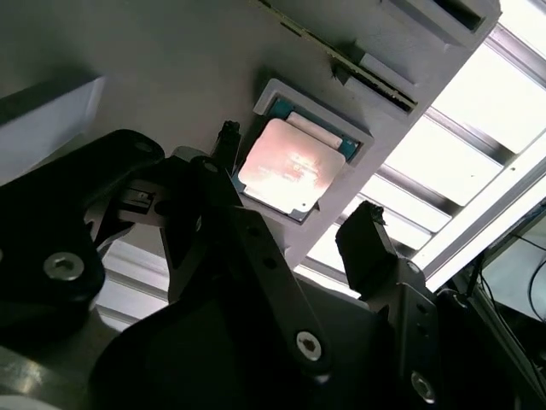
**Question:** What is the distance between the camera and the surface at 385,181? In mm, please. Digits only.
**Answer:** 194

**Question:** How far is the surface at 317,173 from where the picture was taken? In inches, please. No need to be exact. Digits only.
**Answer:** 7

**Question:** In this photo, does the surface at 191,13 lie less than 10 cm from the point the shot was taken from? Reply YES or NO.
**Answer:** NO

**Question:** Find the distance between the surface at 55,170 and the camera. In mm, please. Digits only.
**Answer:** 81

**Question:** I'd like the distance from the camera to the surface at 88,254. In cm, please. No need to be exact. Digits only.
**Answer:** 7

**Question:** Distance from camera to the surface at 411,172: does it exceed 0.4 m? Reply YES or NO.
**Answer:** NO

